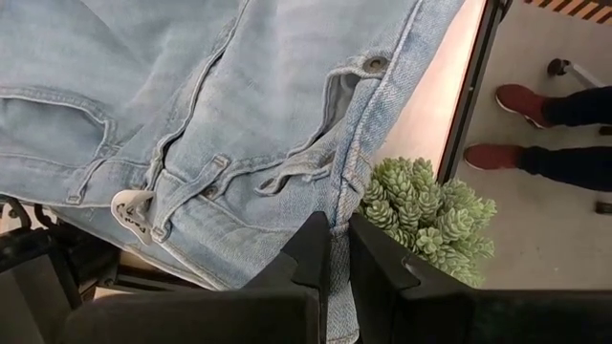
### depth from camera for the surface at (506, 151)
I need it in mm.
1224

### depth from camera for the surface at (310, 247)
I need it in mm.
77

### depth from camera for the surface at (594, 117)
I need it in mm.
1021

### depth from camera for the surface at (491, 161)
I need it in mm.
1240

